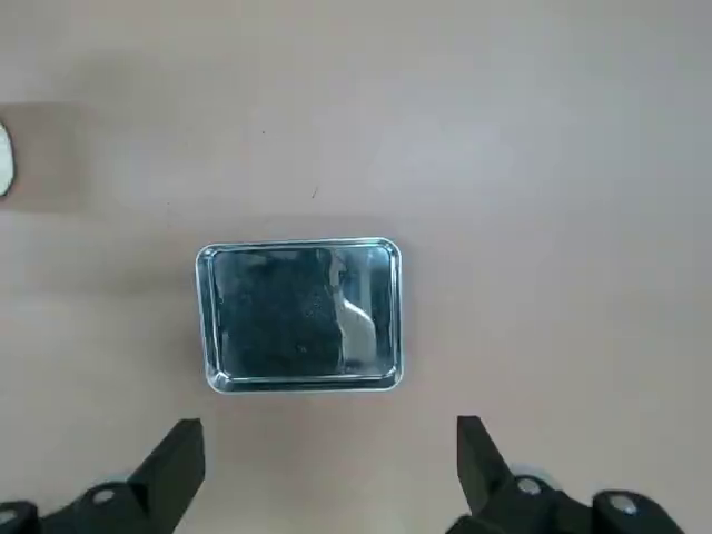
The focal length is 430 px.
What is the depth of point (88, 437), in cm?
61.4
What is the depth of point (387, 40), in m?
0.528
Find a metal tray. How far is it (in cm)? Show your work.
Pixel: (300, 316)
Edge pixels: (200, 318), (399, 313)
Size in pixels = √((399 - 200)² + (318 - 313)²) = 199 px
Real size ≈ 26.7 cm
Distance = focal length · real size / size in pixels = 430 · 26.7 / 199 = 57.7 cm
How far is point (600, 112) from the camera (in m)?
0.533
